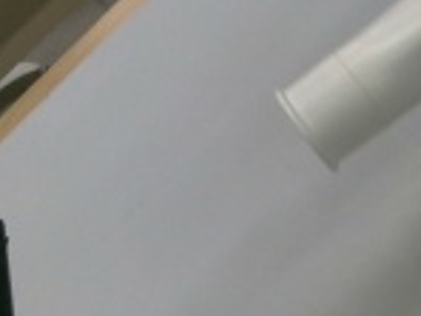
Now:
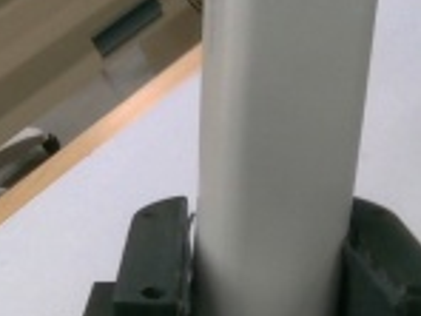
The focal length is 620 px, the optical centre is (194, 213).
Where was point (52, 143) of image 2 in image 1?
hidden
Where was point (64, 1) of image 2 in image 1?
out of view
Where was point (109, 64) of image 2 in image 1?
out of view
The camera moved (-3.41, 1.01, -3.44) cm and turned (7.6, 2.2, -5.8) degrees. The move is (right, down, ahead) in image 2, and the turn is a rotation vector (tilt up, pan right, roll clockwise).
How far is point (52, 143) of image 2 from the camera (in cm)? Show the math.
Match in image 1: hidden, so can't triangulate
Depth ≈ 209.0 cm
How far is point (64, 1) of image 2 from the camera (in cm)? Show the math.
Match in image 1: out of view, so can't triangulate
Depth ≈ 145.5 cm
